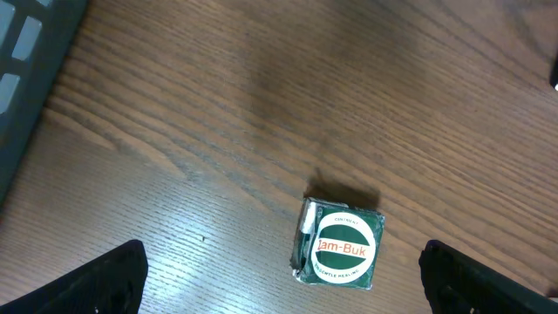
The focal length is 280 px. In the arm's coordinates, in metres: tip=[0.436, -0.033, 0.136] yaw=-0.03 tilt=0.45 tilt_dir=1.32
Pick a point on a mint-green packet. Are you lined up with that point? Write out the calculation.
Mint-green packet: pixel (337, 239)
Going straight down, the gripper lands at: (261, 193)
Offset right in the picture ≈ 0.057 m
Offset up in the picture ≈ -0.031 m
Picture right, in the arm's axes = (cos(yaw), sin(yaw)) = (cos(-0.03), sin(-0.03)) = (1.000, -0.030)
Picture up, in the arm's axes = (-sin(yaw), cos(yaw)) = (0.030, 1.000)
Move = offset right · picture right + offset up · picture up = 0.057 · (1.000, -0.030) + (-0.031) · (0.030, 1.000) = (0.056, -0.033) m
Goal = tip + move = (0.436, -0.033) + (0.056, -0.033) = (0.492, -0.066) m
Distance to move = √(0.056² + (-0.033)²) = 0.065 m
Lined up (within 0.02 m)? 0.065 ≥ 0.02, so no
